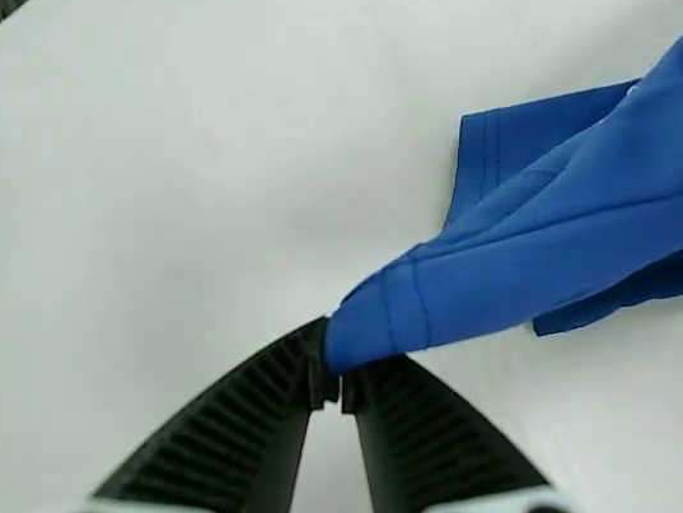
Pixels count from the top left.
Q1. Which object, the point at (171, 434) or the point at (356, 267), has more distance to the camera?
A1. the point at (356, 267)

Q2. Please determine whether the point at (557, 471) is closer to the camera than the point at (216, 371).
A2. yes

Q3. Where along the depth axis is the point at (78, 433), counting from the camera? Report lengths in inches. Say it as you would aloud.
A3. fifteen inches

